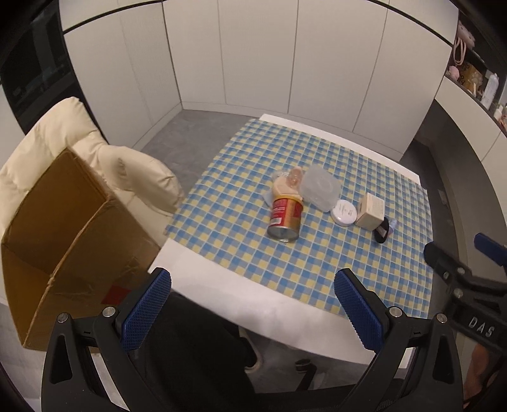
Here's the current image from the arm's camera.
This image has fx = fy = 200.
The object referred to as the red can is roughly 80 mm long.
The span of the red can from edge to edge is 49 mm.
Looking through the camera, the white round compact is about 354 mm away.
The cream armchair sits 384 mm from the camera.
